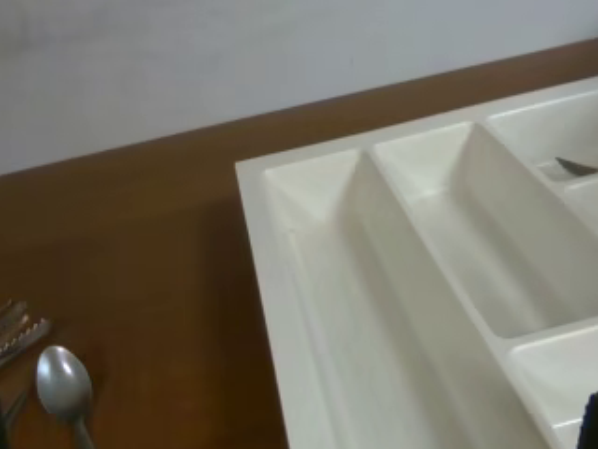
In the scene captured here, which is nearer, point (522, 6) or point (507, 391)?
point (507, 391)

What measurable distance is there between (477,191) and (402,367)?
155 millimetres

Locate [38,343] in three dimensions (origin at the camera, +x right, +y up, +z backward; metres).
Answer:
(-0.165, -0.075, -0.385)

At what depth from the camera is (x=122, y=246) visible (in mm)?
463

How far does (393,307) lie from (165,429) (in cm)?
14.3

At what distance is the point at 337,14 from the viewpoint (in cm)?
58.5

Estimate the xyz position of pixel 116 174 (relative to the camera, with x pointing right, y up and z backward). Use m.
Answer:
(-0.171, 0.046, -0.567)

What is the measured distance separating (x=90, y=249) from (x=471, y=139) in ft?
0.97

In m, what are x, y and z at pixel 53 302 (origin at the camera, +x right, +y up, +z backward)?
(-0.170, -0.054, -0.419)

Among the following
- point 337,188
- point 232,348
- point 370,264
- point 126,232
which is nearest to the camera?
point 232,348

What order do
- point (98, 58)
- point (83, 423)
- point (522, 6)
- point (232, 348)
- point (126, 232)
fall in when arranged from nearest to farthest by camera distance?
point (83, 423)
point (232, 348)
point (126, 232)
point (98, 58)
point (522, 6)

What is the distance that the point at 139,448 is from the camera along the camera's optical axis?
30.6cm

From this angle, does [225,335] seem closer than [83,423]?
No

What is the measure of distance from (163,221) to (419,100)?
0.27 meters

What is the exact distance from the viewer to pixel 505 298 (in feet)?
1.14

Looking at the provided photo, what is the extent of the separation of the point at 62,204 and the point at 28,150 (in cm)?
11.0

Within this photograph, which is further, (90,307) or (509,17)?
(509,17)

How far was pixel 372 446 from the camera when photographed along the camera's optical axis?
0.28 m

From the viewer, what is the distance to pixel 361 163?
16.56 inches

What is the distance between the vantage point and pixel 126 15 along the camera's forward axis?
555mm

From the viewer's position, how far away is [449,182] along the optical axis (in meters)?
0.44

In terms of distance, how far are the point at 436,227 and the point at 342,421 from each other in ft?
0.55

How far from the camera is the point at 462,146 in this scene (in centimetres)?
43.0
